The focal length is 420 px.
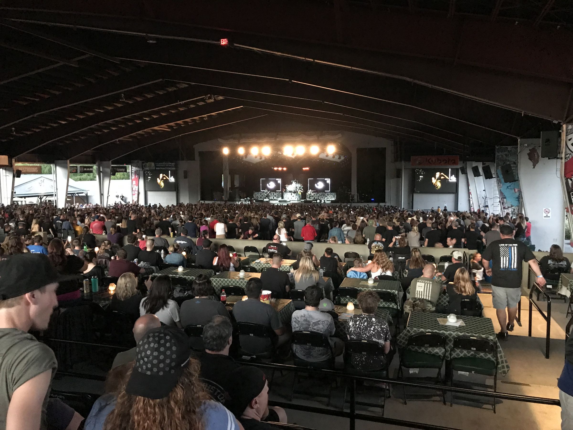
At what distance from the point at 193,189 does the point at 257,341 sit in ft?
104

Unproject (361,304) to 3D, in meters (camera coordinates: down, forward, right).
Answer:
(1.04, 4.86, 0.87)

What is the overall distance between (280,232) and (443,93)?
241 inches

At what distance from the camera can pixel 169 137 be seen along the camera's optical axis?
2969cm

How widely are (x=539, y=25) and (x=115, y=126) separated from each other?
80.0 ft

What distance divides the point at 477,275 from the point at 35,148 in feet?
76.7

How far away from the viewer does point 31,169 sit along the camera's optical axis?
110ft

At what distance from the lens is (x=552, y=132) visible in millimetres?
9633

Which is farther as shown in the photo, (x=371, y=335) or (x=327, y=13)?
(x=327, y=13)

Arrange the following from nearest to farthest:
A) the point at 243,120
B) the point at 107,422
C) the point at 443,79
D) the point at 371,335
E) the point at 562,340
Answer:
the point at 107,422, the point at 371,335, the point at 562,340, the point at 443,79, the point at 243,120

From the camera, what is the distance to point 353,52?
855 cm

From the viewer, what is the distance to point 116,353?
18.7 feet

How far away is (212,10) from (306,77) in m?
3.99

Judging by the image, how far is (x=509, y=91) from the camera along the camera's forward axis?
7477mm

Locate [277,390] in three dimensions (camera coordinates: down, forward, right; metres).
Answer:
(2.14, 5.09, -0.11)

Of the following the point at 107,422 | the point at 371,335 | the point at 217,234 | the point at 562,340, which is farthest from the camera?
the point at 217,234

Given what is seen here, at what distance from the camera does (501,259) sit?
6.16m

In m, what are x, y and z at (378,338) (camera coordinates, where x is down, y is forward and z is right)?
(1.36, 4.64, 1.02)

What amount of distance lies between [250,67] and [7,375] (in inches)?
433

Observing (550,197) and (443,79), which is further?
(550,197)

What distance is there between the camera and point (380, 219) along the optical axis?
48.2 ft

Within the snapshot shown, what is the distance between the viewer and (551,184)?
1302 cm

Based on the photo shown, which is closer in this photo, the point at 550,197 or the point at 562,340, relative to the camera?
the point at 562,340
